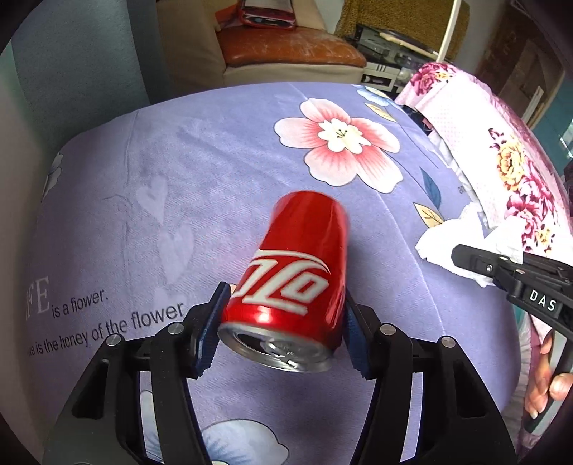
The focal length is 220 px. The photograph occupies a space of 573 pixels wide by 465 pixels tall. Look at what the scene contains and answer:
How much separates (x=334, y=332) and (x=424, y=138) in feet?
1.120

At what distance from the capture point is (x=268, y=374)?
131 mm

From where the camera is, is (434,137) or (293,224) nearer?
(293,224)

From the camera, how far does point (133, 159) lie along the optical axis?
0.661 ft

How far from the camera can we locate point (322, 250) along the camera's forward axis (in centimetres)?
9.6

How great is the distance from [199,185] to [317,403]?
8.29 inches

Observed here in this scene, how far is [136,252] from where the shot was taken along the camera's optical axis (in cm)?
16.0

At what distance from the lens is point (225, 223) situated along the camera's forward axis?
0.593ft

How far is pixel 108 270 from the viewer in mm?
149

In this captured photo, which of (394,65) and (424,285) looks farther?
(394,65)

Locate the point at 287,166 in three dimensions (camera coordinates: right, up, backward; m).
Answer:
(0.008, 0.066, -0.213)

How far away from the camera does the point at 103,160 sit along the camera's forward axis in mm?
198

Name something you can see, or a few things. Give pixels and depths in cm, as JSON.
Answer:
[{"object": "red can", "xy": [297, 282], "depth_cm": 8.1}, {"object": "purple bedspread", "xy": [161, 200], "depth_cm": 18.4}]

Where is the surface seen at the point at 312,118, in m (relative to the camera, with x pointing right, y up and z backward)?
(0.041, 0.148, -0.256)

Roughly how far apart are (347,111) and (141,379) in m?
0.389

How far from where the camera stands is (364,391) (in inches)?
5.01

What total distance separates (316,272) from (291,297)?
0.016m
